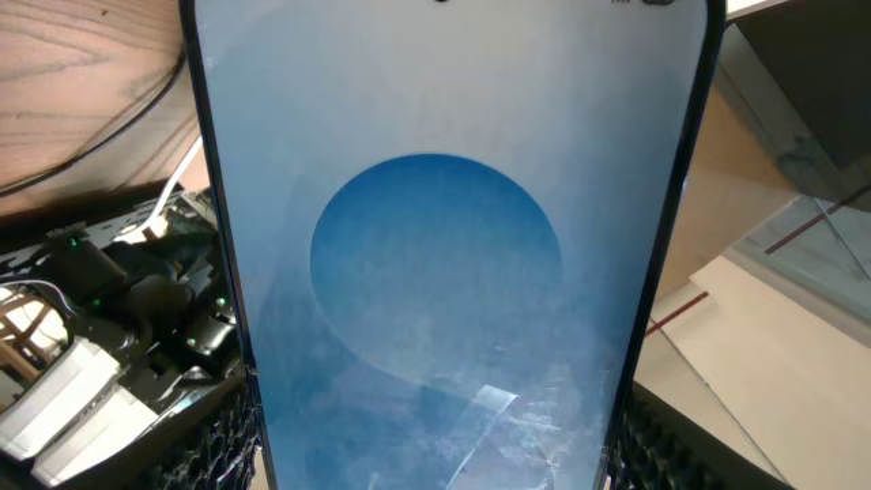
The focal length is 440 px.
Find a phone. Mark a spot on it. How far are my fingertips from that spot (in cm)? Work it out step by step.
Where the fingertips would meet: at (434, 402), depth ≈ 9.5 cm
Phone: at (449, 138), depth ≈ 7.0 cm
Forward = object depth - fingertip depth = 7.0 - 9.5 = -2.5 cm
Right of the fingertips ≈ 0.3 cm
Down from the fingertips ≈ -5.1 cm
Total distance = sqrt(forward^2 + right^2 + down^2) = sqrt((-2.5)^2 + 0.3^2 + (-5.1)^2) = 5.7 cm
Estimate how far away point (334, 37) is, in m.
0.066
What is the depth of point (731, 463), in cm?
6.0
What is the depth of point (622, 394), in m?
0.086
